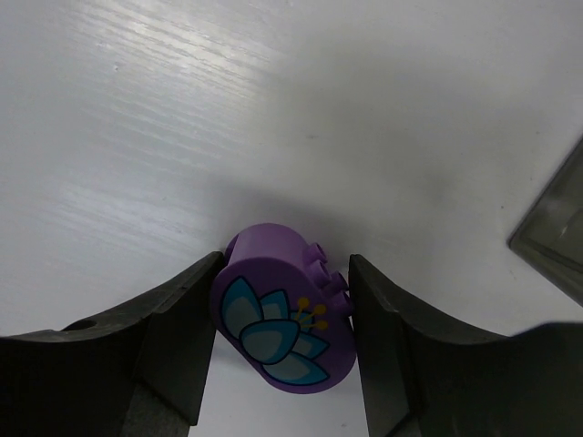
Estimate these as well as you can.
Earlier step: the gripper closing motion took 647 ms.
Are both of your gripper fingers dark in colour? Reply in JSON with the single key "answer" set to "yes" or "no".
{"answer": "yes"}

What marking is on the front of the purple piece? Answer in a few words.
A blue flower with yellow details

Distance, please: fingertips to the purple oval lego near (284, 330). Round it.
3 centimetres.

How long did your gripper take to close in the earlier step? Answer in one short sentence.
The gripper took 647 ms to close.

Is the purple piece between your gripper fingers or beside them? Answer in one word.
Between

